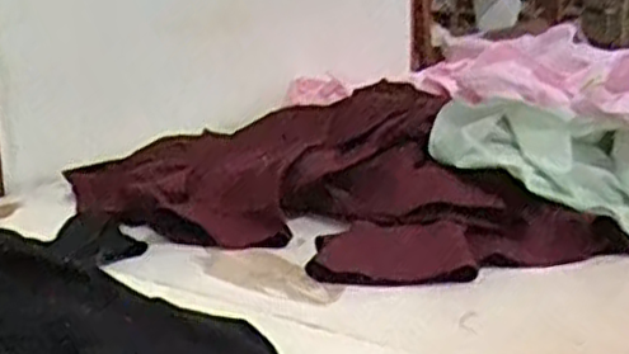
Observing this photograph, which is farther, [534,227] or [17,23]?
[17,23]

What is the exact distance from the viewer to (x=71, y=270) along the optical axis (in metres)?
0.92

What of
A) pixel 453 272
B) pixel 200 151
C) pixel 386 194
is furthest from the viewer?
pixel 200 151

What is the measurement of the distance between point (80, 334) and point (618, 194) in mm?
689

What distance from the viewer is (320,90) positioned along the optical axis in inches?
66.24

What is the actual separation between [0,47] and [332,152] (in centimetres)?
50.9

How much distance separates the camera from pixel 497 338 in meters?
0.86

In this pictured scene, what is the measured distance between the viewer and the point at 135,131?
4.822ft

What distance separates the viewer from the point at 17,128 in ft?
4.48

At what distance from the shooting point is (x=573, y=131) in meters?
1.26

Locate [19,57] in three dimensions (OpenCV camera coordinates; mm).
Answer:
(-433, -175, 1348)

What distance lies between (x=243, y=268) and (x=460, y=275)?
0.817 ft

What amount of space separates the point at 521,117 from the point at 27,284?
710 millimetres

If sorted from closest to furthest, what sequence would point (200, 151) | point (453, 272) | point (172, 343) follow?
point (172, 343)
point (453, 272)
point (200, 151)

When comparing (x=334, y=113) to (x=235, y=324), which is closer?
(x=235, y=324)

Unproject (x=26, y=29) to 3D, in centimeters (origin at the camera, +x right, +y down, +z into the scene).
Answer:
(-42.2, -21.5, 134.1)

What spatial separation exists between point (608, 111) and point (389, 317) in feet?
1.64

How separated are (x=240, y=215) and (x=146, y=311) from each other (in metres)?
0.32

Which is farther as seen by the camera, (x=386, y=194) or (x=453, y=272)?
(x=386, y=194)

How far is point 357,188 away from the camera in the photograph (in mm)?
1226

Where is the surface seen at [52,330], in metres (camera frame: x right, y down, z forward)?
(-0.229, 0.135, 0.808)

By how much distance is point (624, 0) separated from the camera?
2158 millimetres

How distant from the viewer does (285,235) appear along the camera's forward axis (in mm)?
1162
